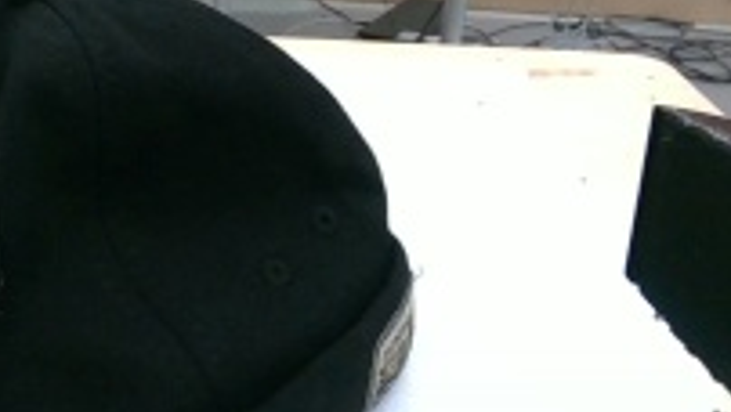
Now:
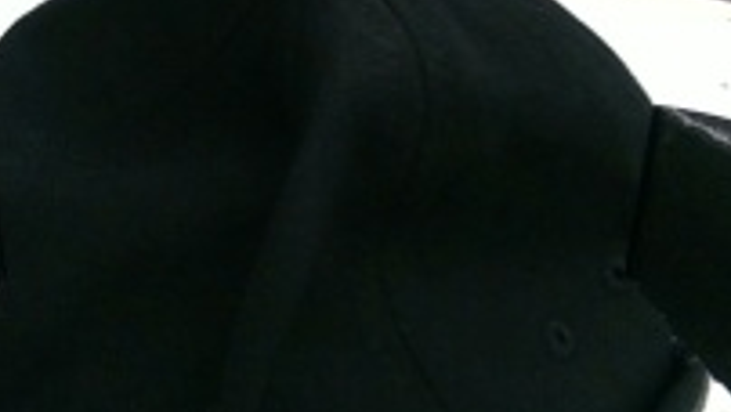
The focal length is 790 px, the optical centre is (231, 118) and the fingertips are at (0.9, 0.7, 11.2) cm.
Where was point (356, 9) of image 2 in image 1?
[36, 23]
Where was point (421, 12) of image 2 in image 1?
[87, 20]
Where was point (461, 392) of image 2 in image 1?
[185, 315]
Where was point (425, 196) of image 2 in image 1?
[122, 160]
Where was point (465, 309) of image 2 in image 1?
[186, 255]
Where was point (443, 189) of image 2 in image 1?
[137, 153]
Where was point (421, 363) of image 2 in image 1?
[148, 296]
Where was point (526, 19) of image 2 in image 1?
[182, 21]
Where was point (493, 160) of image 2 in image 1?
[174, 126]
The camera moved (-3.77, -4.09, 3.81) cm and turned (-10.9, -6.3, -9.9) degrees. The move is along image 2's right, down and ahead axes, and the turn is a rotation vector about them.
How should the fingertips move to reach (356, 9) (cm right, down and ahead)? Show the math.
In image 1: (36, 23)
Lens distortion: small
With the camera's turn undone = (36, 23) rotated by (10.9, 6.3, 9.9) degrees = (152, -157)
Disparity in x = 152 - 356 = -204 px
Pixels from centre = 152 - 231 = -79 px
Depth = (focal length · move right - pixels from centre · move ahead) / disparity = (790 · (-3.77) - (-79) · 3.81) / (-204) = (-2978.3 - (-300.99)) / (-204) = -2677.31 / (-204) = 13.1 cm
Right of the camera = (x - centre x) · depth / focal length = (356 - 231) · 13.1 / 790 = 2.1 cm
Down from the camera = (y - centre y) · depth / focal length = (9 - 118) · 13.1 / 790 = -1.8 cm
From the fingertips = (right, down, depth) - fingertips = (2.1, -1.8, 13.1) - (0.9, 0.7, 11.2) = (1.2, -2.5, 1.9) cm
Between the fingers? no
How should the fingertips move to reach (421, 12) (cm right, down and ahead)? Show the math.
In image 1: (87, 20)
Lens distortion: small
With the camera's turn undone = (87, 20) rotated by (10.9, 6.3, 9.9) degrees = (203, -152)
Disparity in x = 203 - 421 = -218 px
Pixels from centre = 203 - 231 = -28 px
Depth = (focal length · move right - pixels from centre · move ahead) / disparity = (790 · (-3.77) - (-28) · 3.81) / (-218) = (-2978.3 - (-106.68)) / (-218) = -2871.62 / (-218) = 13.2 cm
Right of the camera = (x - centre x) · depth / focal length = (421 - 231) · 13.2 / 790 = 3.2 cm
Down from the camera = (y - centre y) · depth / focal length = (12 - 118) · 13.2 / 790 = -1.8 cm
From the fingertips = (right, down, depth) - fingertips = (3.2, -1.8, 13.2) - (0.9, 0.7, 11.2) = (2.3, -2.5, 2.0) cm
Between the fingers? no
